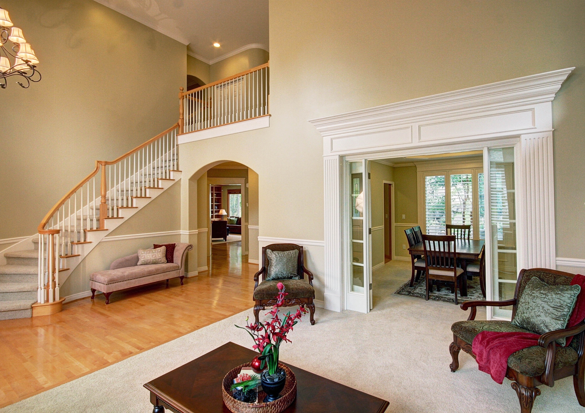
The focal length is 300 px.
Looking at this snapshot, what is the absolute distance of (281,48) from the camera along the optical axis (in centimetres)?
485

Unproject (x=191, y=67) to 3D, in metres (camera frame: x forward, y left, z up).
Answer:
(8.62, 2.93, 4.05)

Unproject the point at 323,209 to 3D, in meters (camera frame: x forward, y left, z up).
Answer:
(4.39, -0.46, -0.04)

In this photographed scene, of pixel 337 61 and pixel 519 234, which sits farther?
pixel 337 61

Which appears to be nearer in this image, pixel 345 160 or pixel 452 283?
pixel 345 160

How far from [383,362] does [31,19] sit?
750 cm

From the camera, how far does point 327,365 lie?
280 centimetres

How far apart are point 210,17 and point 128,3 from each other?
1.69m

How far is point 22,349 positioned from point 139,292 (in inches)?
84.9

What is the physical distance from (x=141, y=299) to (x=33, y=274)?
1563 millimetres

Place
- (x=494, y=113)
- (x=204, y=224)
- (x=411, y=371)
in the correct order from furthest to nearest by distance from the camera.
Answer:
(x=204, y=224) > (x=494, y=113) > (x=411, y=371)

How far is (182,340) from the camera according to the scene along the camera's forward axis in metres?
3.37

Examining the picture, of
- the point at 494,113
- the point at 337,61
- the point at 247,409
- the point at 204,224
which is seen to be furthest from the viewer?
the point at 204,224

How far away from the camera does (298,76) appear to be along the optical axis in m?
4.65

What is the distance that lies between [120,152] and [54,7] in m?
2.75

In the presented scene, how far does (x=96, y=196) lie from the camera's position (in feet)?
19.4

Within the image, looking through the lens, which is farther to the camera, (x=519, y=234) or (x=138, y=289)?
(x=138, y=289)

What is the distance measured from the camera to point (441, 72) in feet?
11.6

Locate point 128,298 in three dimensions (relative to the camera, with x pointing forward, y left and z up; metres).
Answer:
(5.00, 2.77, -1.55)

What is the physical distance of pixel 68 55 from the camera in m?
5.65

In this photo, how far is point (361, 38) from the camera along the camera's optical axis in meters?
4.07

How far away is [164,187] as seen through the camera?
622 cm

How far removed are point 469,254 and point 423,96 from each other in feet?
8.35
